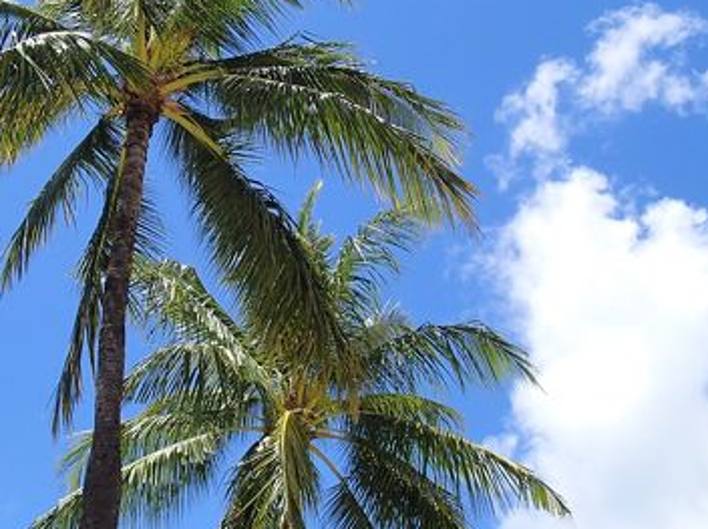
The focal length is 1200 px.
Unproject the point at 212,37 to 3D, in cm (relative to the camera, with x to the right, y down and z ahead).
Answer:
(-128, -205, 1067)

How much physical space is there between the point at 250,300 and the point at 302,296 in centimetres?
54

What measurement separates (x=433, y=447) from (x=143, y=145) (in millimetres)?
6658

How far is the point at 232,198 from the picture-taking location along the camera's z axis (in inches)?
412

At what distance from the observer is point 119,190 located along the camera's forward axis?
10082mm

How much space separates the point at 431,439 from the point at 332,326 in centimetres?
526

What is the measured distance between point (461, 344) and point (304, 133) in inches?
253

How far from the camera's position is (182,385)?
49.3ft

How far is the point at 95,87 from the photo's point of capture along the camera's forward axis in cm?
963

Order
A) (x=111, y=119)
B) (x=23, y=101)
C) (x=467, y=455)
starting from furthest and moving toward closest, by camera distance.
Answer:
(x=467, y=455) > (x=111, y=119) > (x=23, y=101)

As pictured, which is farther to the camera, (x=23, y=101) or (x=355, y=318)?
(x=355, y=318)

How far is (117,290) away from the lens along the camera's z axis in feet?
31.8

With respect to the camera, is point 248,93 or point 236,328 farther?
point 236,328

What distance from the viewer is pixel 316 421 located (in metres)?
15.4

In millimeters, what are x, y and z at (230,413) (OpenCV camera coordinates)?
(-1603, 1923, 15556)

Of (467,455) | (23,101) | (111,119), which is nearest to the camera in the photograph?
(23,101)

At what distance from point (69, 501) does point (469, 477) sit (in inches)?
206

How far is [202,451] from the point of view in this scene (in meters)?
15.2

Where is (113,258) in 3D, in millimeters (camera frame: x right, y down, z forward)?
(-1982, -48, 9807)

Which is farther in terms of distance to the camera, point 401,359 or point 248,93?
point 401,359

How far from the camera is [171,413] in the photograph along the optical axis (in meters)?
15.5

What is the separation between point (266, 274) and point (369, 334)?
19.2 feet

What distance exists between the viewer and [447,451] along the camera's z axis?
15.3 meters
